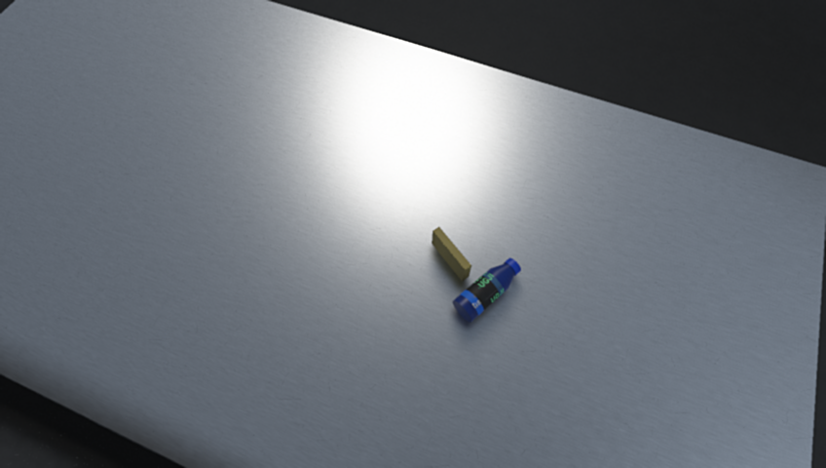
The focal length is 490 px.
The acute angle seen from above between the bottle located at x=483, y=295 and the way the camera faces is 50°.
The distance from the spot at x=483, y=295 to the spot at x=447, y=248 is 10.0 centimetres.
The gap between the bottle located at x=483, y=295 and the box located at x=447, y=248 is 1.8 centimetres.
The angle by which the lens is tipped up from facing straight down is 26°.
